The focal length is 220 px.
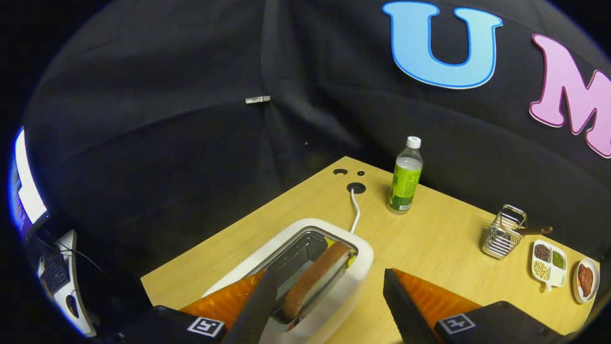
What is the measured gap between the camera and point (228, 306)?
8.9cm

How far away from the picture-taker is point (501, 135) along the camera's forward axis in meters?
0.396

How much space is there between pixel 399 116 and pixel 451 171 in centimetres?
25.3

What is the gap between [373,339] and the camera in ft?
0.748

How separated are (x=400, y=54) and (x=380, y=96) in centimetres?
17.1

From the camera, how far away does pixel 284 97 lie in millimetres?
808

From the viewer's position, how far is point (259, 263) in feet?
0.753

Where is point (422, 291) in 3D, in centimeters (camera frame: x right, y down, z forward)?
(6.4, 7.6, 9.1)

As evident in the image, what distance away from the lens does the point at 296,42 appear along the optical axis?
0.694 meters

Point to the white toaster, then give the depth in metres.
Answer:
[327,311], 0.163 metres

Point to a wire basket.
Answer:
[502, 233]

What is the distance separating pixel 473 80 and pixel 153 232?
1114 millimetres

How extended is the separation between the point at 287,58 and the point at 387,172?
2.025 ft

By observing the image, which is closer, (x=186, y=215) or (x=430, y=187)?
(x=430, y=187)

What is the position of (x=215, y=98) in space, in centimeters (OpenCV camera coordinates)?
(-31.2, -28.9, 66.0)

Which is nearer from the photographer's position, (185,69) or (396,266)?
(396,266)

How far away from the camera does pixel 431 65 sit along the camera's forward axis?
0.450m

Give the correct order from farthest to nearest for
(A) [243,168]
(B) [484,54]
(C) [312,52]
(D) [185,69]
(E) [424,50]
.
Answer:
1. (A) [243,168]
2. (C) [312,52]
3. (D) [185,69]
4. (E) [424,50]
5. (B) [484,54]

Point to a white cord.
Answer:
(356,207)

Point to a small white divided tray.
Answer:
(548,263)

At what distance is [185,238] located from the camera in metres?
0.711

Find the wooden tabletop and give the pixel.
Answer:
[433, 245]

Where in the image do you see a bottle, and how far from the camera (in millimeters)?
(405, 177), 447 millimeters
